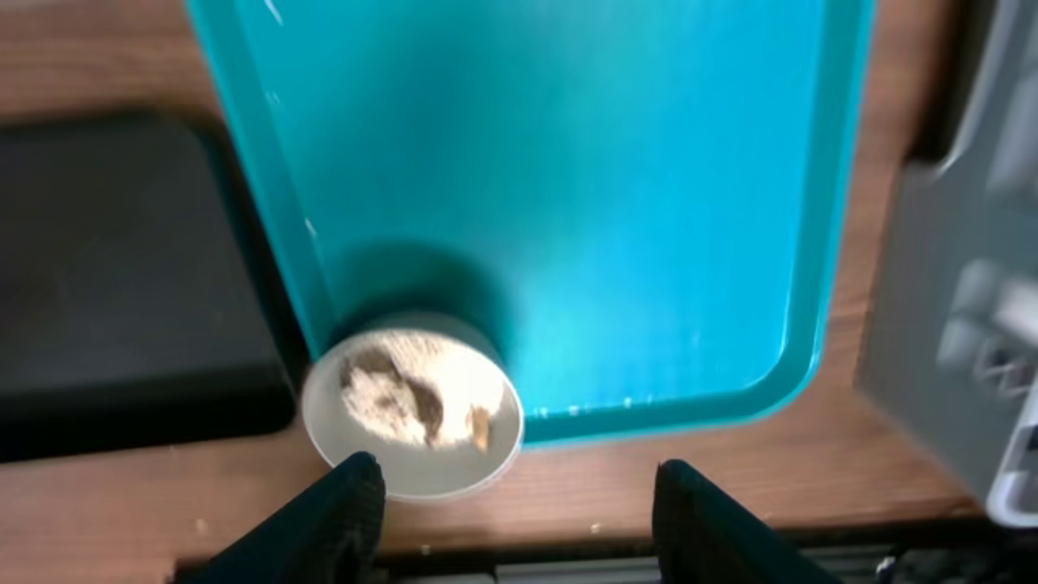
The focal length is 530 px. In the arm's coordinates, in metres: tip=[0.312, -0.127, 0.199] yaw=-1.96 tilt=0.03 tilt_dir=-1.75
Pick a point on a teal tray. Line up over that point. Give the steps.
Teal tray: pixel (549, 169)
Spot straight below the gripper: (509, 188)
Gap right in the image ≈ 0.021 m
Gap up in the image ≈ 0.010 m
Image right, in the arm's axes = (cos(yaw), sin(yaw)) = (cos(-1.96), sin(-1.96)) = (-0.379, -0.925)
Image up, in the arm's axes = (-sin(yaw), cos(yaw)) = (0.925, -0.379)
Move = gap right × image right + gap up × image up = 0.021 × (-0.379, -0.925) + 0.010 × (0.925, -0.379) = (0.001, -0.023) m
Goal = tip + move = (0.312, -0.127) + (0.001, -0.023) = (0.313, -0.150) m
Distance to move = √(0.001² + (-0.023)²) = 0.023 m
Lined up before the move (within 0.02 m)? 0.023 ≥ 0.02, so no
